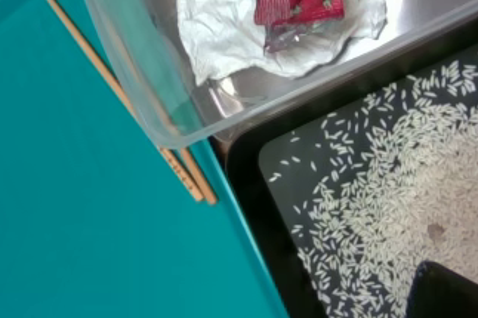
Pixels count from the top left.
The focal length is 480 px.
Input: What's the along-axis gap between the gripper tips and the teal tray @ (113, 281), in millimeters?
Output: 233 millimeters
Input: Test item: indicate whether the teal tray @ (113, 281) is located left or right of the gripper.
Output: left
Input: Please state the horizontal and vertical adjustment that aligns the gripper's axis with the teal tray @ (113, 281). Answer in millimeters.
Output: 54 millimeters left, then 225 millimeters down
